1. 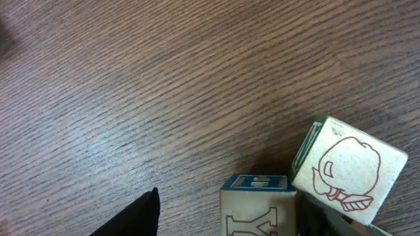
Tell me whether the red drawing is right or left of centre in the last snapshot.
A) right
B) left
A
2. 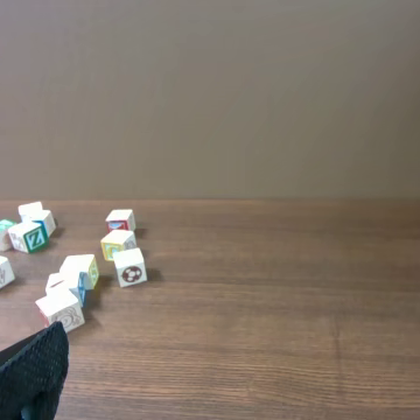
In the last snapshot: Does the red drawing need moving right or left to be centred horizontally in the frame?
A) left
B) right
B
